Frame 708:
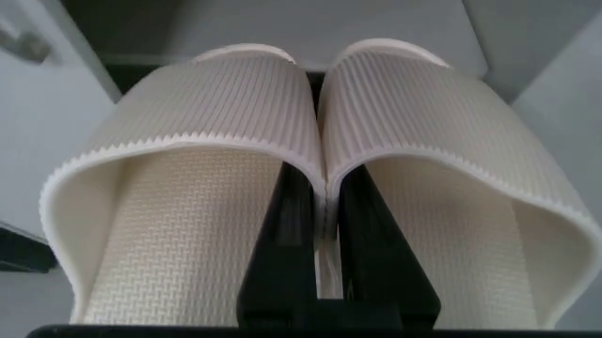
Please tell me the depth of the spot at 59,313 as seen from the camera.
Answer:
638 millimeters
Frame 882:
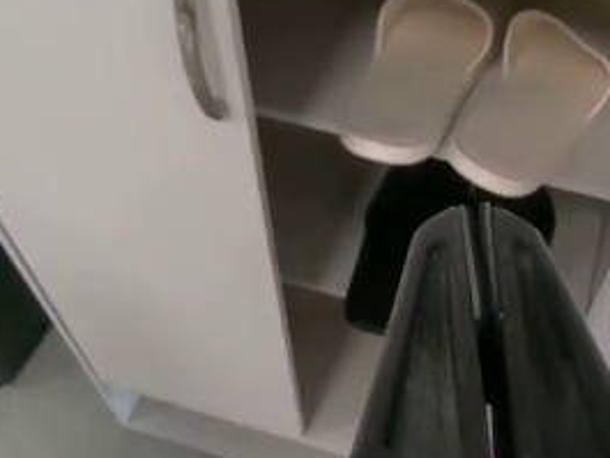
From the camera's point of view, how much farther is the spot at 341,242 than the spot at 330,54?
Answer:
154 millimeters
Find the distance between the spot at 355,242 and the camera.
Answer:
762 millimeters
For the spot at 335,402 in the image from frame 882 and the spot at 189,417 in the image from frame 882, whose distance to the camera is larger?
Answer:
the spot at 189,417 in the image from frame 882
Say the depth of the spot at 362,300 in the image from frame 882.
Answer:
713 millimeters
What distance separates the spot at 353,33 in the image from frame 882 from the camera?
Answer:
619 millimeters
